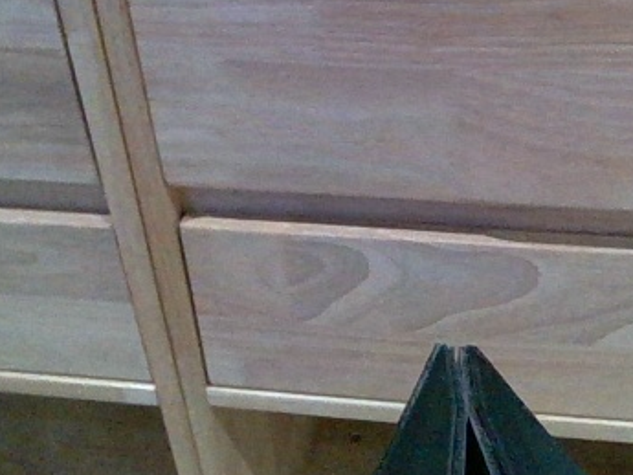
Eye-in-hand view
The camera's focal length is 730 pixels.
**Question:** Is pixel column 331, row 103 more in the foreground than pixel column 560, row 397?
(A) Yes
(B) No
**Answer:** (A) Yes

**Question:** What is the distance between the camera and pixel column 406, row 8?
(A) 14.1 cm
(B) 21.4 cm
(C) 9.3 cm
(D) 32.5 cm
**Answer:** (D) 32.5 cm

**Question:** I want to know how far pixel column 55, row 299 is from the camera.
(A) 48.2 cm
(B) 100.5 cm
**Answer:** (A) 48.2 cm

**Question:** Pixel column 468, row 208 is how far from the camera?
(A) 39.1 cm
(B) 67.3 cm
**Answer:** (A) 39.1 cm

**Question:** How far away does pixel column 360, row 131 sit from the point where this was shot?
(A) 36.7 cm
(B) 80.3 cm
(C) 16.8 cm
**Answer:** (A) 36.7 cm

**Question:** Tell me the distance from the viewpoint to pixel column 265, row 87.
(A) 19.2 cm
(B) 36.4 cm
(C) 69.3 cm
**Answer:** (B) 36.4 cm

